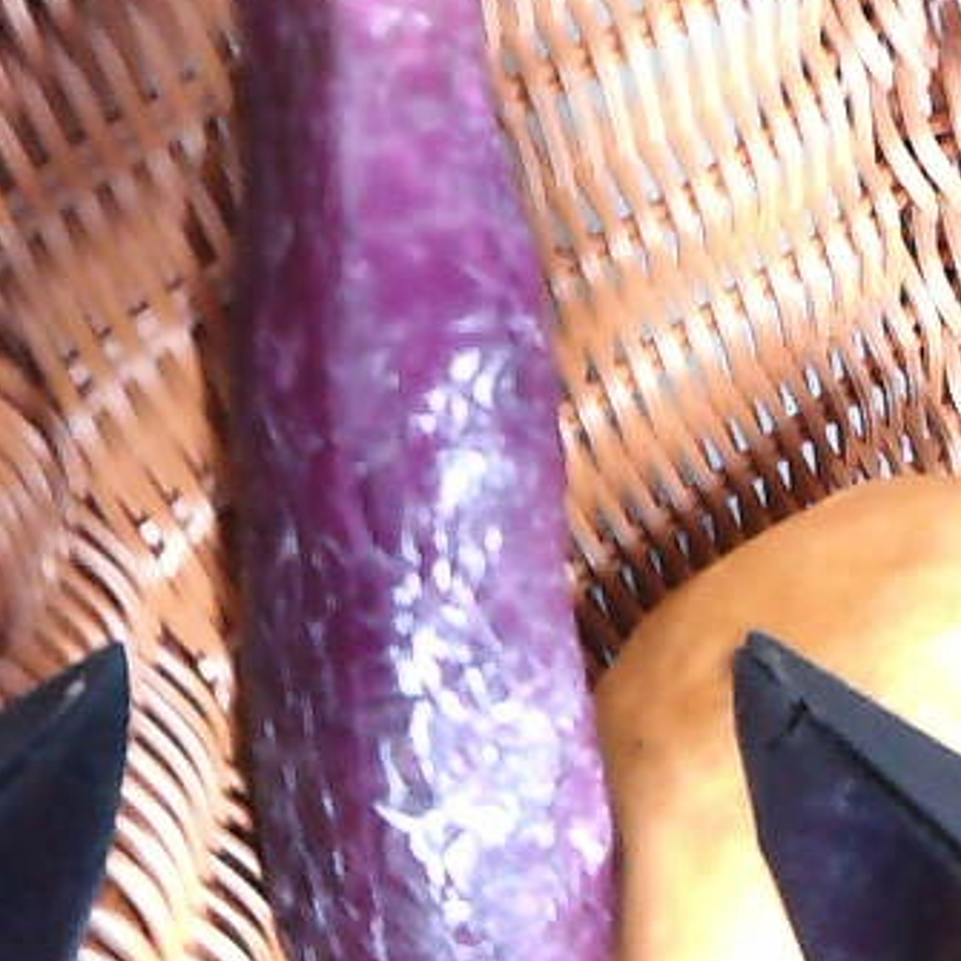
TCP to the eggplant at (414, 560) along tool axis = 35mm.
left/right shift for the potato at (902, 761) = 33mm right.
